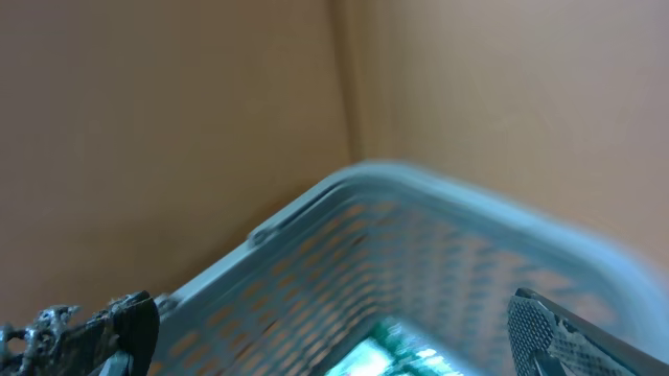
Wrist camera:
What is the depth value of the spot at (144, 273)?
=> 15.0 inches or so.
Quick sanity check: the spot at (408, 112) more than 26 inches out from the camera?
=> Nope
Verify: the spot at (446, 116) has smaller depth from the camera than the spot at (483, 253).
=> Nope
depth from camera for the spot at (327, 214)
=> It's 14.6 inches away.
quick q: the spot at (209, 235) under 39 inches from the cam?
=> Yep
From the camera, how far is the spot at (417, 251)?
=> I'd estimate 14.9 inches.
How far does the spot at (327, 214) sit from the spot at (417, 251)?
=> Somewhere around 4.3 inches.
